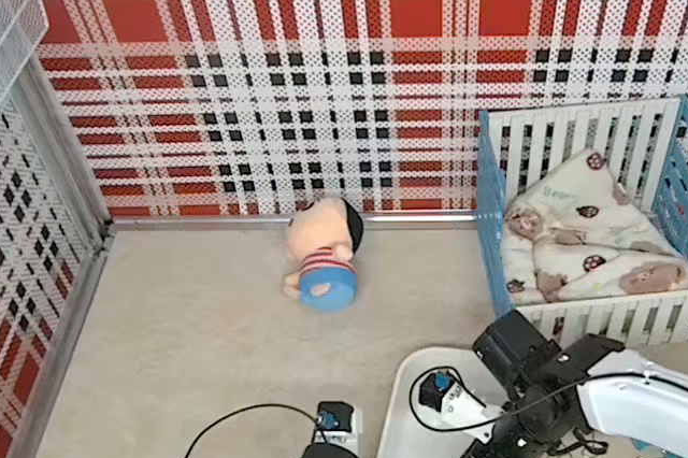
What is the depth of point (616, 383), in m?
0.65
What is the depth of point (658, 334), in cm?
105.4
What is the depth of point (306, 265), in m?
1.09
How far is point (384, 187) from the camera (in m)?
1.26
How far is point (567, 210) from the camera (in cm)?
117.0
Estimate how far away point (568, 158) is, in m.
1.15
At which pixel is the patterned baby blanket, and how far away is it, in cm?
(574, 234), 119.2 cm
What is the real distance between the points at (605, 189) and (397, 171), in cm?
32.5
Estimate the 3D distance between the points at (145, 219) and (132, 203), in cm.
3.3
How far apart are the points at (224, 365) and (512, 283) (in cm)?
41.1
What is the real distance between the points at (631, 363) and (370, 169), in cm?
68.7
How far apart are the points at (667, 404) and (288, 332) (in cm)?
63.4
